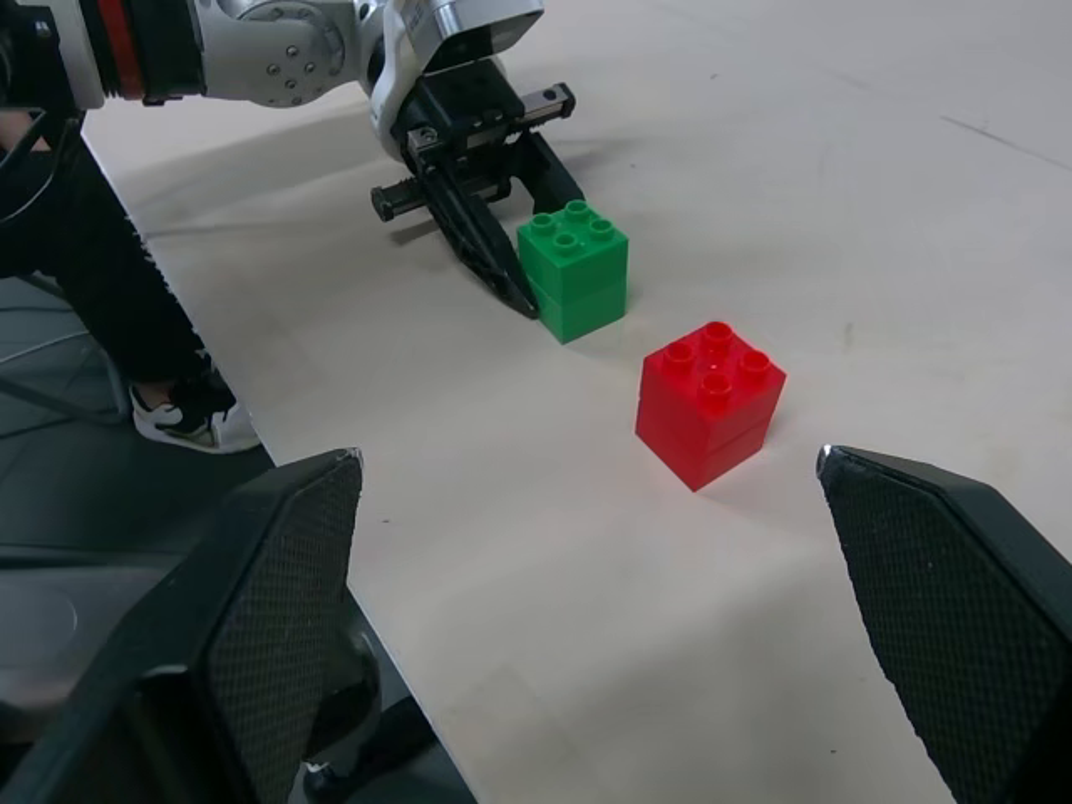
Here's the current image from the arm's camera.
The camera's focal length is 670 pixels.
Query: Compared to 2 centimetres, is the red cube wider? Return JSON.
Result: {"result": true}
